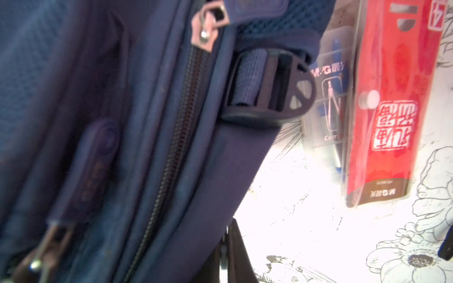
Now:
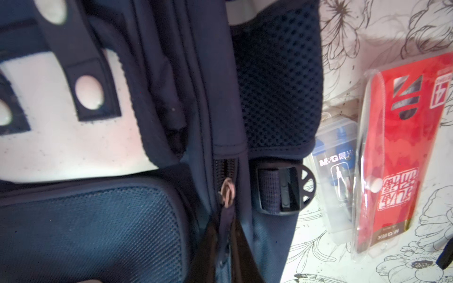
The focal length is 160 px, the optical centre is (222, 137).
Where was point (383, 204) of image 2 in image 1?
[379, 142]
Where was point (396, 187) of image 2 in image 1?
[392, 120]
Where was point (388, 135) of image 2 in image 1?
[386, 45]
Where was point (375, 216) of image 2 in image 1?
[369, 156]
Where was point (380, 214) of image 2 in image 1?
[375, 156]
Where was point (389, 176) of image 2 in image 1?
[385, 103]
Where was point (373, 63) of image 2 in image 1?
out of view
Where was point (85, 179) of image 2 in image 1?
out of view
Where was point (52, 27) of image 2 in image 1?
out of view
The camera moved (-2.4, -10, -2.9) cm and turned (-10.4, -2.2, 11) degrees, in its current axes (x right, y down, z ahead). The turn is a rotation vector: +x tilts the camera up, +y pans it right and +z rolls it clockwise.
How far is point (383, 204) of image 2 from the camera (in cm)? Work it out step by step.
In image 1: (379, 142)
Lens distortion: small, but non-square pixels can throw off triangulation
Estimated depth ≈ 14.7 cm
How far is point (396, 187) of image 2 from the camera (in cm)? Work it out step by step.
In image 1: (392, 120)
Lens distortion: small
Corrected for the turn = (392, 120) rotated by (10.4, 2.2, -11) degrees = (406, 52)
Parallax in y = 52 − 187 = -135 px
Pixels from centre = 52 − 137 = -85 px
Depth = (focal length × move down − pixels from centre × move ahead) ÷ parallax = (160 × (-10) − (-85) × (-2.9)) ÷ (-135) = (-1600 − 246.5) ÷ (-135) = -1846.5 ÷ (-135) = 13.7 cm
